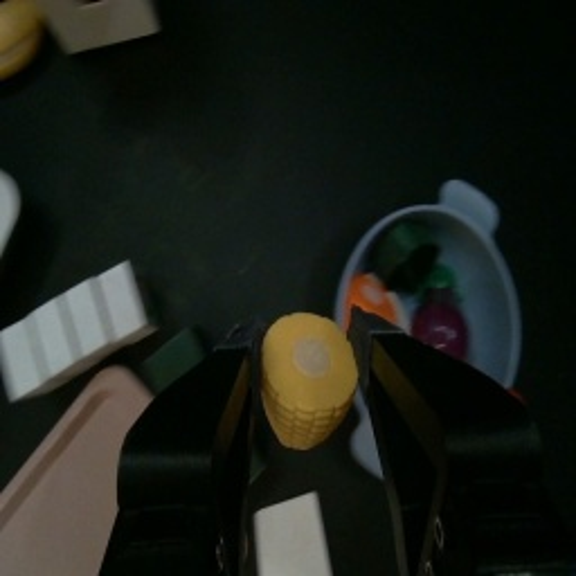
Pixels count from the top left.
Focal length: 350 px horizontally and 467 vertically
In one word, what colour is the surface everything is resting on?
Black

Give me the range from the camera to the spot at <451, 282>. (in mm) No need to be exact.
Approximately 258 mm

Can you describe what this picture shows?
A black gripper holds a yellow toy that looks like corn above a dark surface, with a blue-grey dish of colourful toy pieces, a pink tray and some pale blocks around it.

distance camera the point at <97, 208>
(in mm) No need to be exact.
Approximately 271 mm

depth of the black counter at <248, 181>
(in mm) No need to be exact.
Approximately 280 mm

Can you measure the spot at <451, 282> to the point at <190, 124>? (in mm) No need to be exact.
Approximately 221 mm

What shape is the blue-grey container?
It is oval, with a tab-like handle at the end.

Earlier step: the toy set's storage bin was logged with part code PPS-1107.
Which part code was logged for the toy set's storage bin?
The logged part code was PPS-1107.

